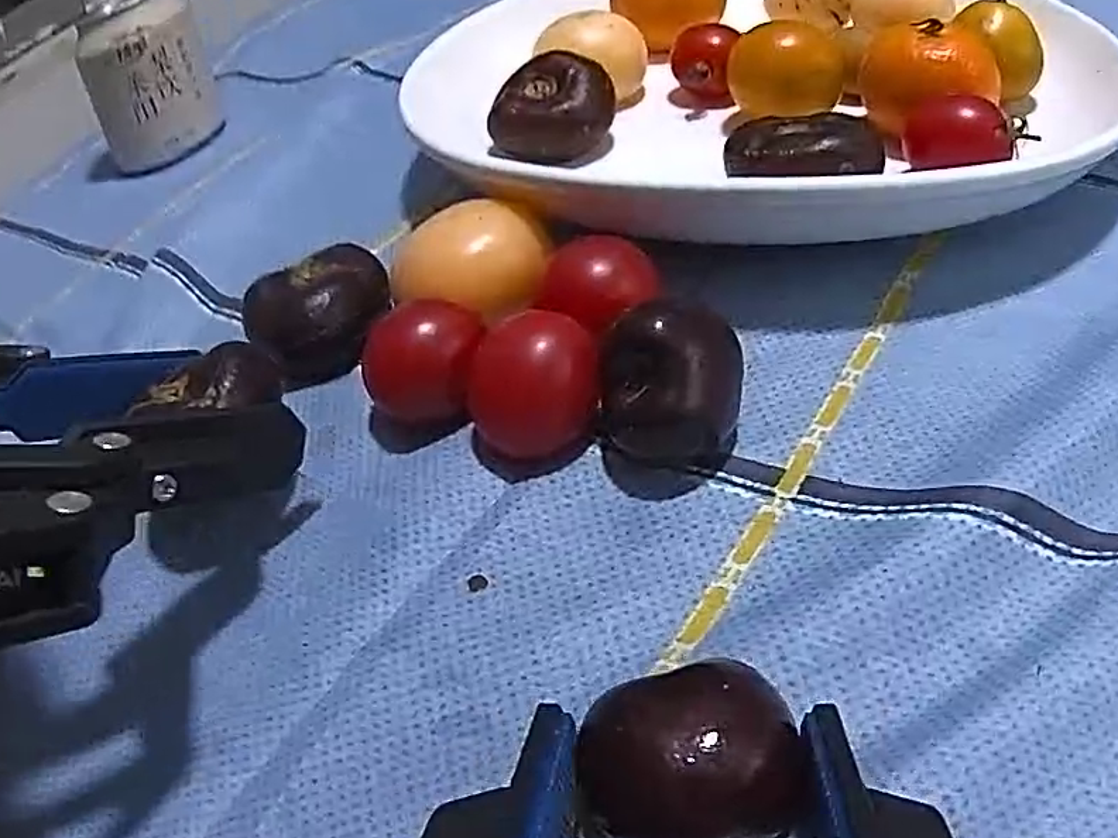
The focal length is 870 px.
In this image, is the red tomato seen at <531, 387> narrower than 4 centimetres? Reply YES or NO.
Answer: YES
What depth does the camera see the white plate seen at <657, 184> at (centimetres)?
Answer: Approximately 18.8 centimetres
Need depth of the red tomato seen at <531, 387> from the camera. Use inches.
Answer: Approximately 6.9 inches
